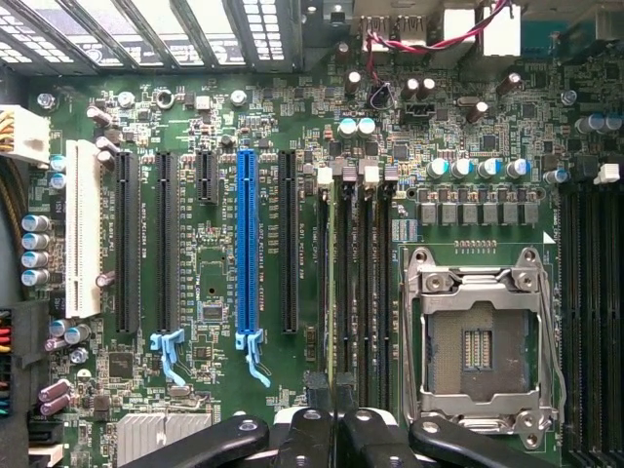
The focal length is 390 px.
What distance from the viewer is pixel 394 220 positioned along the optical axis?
0.200 metres

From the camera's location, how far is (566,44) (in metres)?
0.197

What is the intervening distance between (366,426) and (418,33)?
0.580 feet

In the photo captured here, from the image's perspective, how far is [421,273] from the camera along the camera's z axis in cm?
19.6

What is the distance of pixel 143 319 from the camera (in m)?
0.200

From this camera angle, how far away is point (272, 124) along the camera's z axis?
20.1 centimetres

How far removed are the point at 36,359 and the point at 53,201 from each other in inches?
3.14

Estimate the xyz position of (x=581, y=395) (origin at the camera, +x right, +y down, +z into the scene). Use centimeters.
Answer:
(13.9, 8.1, 19.6)

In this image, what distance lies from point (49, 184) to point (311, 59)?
153 mm

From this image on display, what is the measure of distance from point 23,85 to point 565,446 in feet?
1.118

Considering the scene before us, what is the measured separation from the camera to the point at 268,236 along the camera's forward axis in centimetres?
20.0

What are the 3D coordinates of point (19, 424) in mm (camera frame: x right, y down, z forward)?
(-132, 84, 172)

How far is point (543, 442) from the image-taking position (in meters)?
0.198

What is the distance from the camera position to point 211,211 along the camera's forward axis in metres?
0.201
